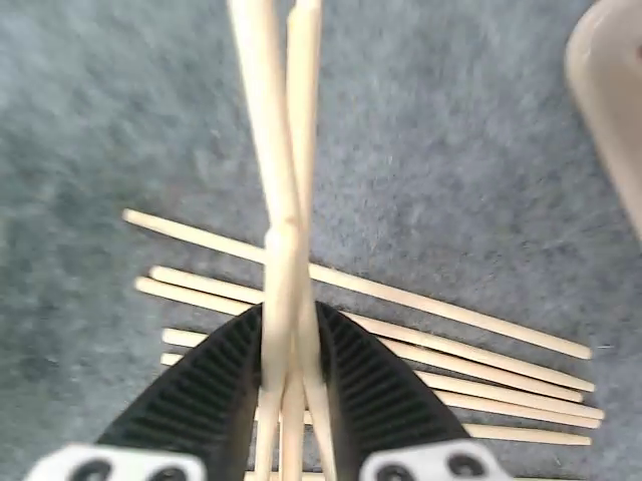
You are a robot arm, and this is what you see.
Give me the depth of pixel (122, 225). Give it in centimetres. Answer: 18.5 cm
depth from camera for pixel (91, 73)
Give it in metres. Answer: 0.168 m
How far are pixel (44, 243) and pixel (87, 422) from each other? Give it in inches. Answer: 3.4 in
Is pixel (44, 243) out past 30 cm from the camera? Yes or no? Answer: no
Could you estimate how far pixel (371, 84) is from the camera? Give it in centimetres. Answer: 17.3 cm
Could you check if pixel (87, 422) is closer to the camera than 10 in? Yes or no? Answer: yes
